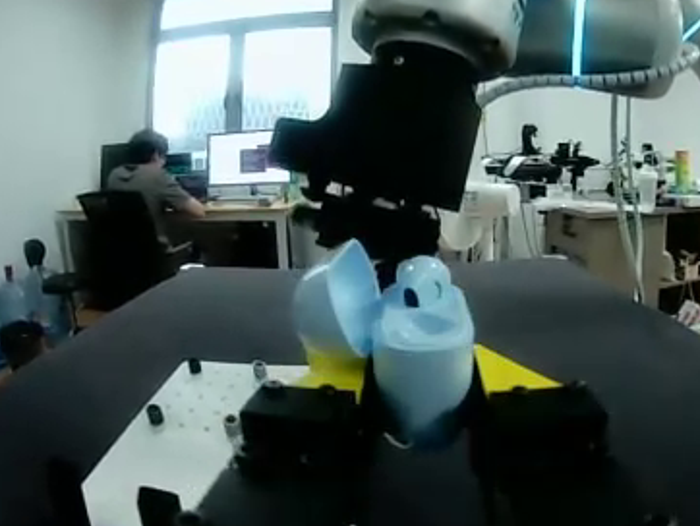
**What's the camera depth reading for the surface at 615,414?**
about 0.7ft

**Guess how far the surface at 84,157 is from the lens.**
about 7.9ft

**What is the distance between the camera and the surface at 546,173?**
about 5.1ft

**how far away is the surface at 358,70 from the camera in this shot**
about 0.6ft

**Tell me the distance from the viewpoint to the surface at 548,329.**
about 1.2ft

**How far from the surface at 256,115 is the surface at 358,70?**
about 9.5ft

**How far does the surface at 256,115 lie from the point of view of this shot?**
about 9.3ft

